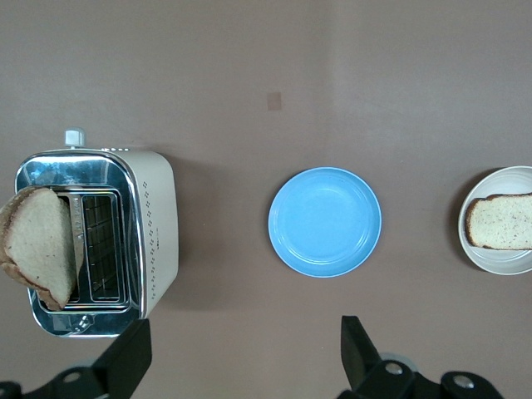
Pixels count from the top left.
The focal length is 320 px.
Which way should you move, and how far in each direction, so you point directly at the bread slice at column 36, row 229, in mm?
Left by 253 mm; up by 15 mm.
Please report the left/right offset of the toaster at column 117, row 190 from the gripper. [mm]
Left by 175 mm.
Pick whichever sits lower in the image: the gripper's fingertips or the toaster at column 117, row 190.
The gripper's fingertips.
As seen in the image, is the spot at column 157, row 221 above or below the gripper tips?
Above.
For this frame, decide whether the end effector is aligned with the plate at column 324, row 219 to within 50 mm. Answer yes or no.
No.
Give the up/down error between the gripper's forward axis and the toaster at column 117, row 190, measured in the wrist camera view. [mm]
Up by 57 mm.
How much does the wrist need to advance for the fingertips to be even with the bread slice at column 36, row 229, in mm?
Approx. 199 mm.
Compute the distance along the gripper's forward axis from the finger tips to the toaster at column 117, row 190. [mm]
Approx. 234 mm.
